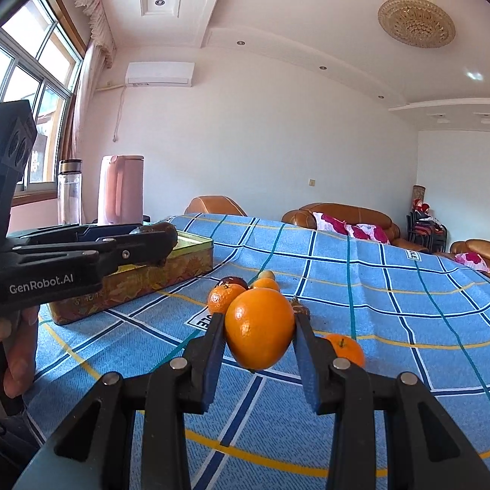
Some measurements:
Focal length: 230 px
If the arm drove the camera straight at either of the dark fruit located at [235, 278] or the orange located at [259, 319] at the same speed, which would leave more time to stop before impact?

the dark fruit

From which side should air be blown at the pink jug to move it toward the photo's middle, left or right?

left

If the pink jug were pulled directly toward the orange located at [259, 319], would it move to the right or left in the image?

right

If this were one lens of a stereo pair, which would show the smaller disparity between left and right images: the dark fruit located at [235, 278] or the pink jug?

the pink jug

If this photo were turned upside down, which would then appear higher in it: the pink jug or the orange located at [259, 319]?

the orange

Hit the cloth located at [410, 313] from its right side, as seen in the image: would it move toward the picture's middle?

yes

